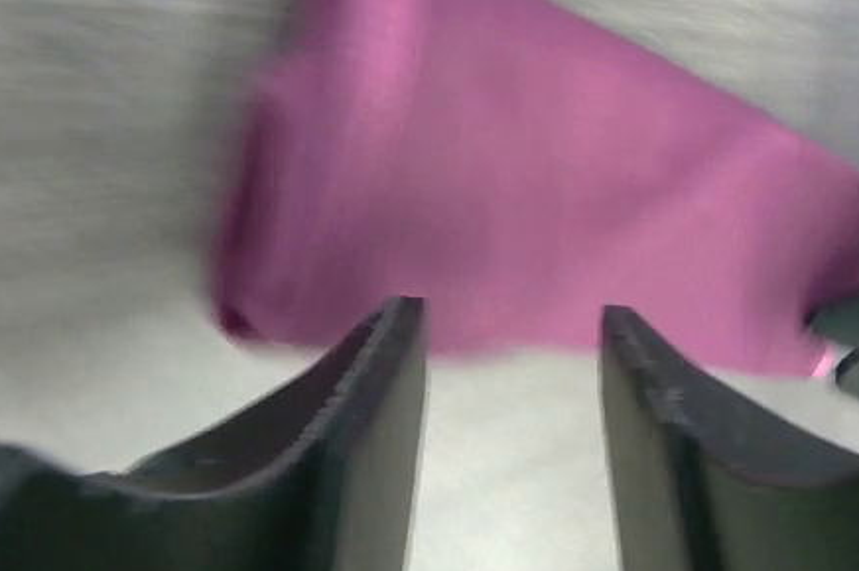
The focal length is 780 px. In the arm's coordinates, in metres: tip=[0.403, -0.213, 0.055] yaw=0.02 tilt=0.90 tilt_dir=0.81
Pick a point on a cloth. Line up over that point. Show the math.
Cloth: pixel (458, 144)
Going straight down, the gripper lands at: (409, 271)
Offset right in the image: about 0.013 m
Offset up in the image: about 0.027 m
Image right, in the arm's axes = (cos(yaw), sin(yaw)) = (cos(0.02), sin(0.02)) = (1.000, 0.020)
Image up, in the arm's axes = (-sin(yaw), cos(yaw)) = (-0.020, 1.000)
Move = offset right * image right + offset up * image up = 0.013 * (1.000, 0.020) + 0.027 * (-0.020, 1.000) = (0.012, 0.027) m
Target = tip + move = (0.403, -0.213) + (0.012, 0.027) = (0.415, -0.186) m
Length of the move = sqrt(0.012^2 + 0.027^2) = 0.030 m
Lined up already (within 0.02 m)? 0.030 >= 0.02, so no
